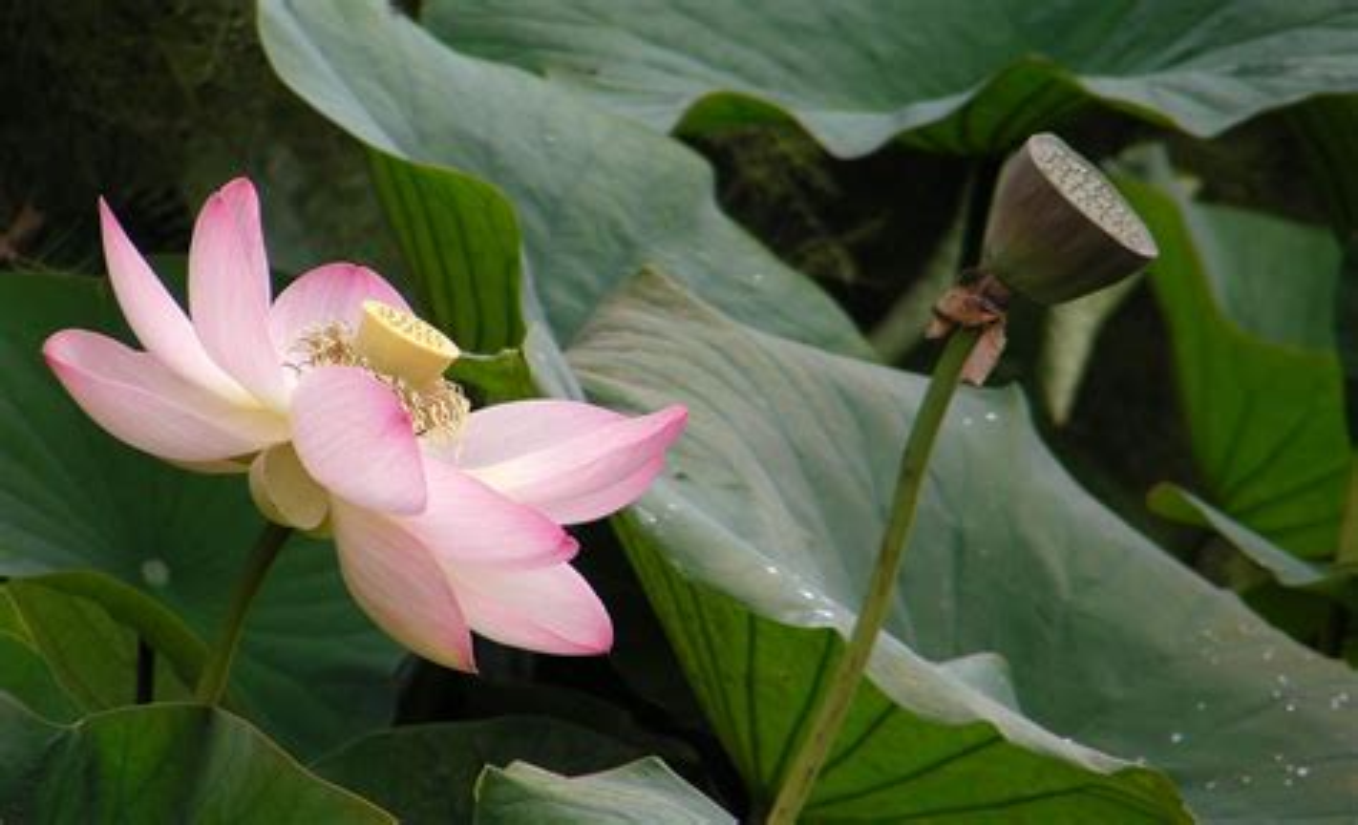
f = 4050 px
So how far away from us is the pink lotus petal @ [156, 402] in this picture, in m? -> 1.5
